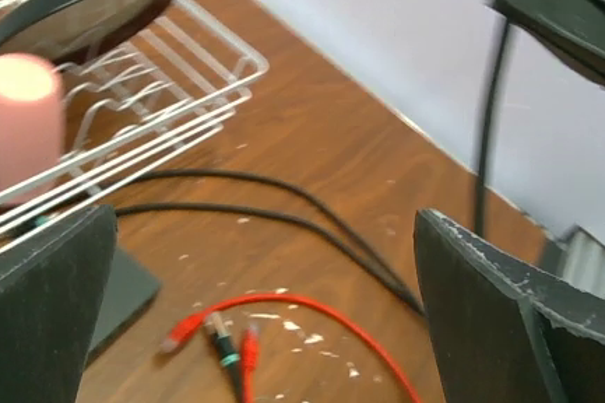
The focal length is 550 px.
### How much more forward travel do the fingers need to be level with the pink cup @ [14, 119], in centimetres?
About 18.6 centimetres

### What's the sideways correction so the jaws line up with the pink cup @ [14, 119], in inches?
7.5 inches to the left

